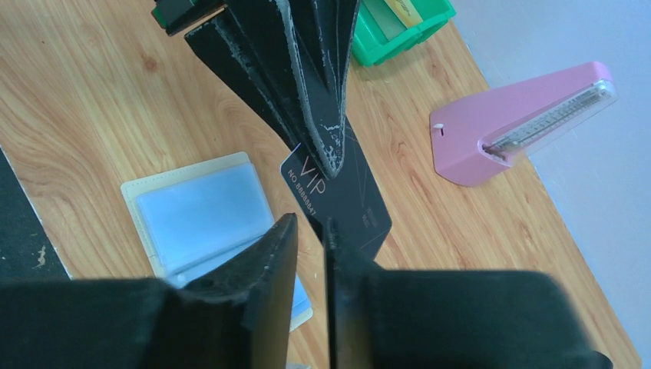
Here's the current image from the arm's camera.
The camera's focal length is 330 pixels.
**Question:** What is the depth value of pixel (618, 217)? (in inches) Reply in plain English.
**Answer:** The distance between the lens and pixel (618, 217) is 22.8 inches.

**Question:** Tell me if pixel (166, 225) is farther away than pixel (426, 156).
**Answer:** no

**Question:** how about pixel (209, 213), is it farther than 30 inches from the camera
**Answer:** no

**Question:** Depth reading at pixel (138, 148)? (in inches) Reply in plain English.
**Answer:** The distance between the lens and pixel (138, 148) is 10.1 inches.

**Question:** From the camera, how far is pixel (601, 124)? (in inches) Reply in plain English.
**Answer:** The distance from the camera to pixel (601, 124) is 21.6 inches.

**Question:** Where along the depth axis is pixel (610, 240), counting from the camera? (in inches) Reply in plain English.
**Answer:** Along the camera's viewing axis, pixel (610, 240) is 23.6 inches out.

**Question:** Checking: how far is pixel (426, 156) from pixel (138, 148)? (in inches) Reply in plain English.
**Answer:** The Euclidean distance from pixel (426, 156) to pixel (138, 148) measures 14.0 inches.

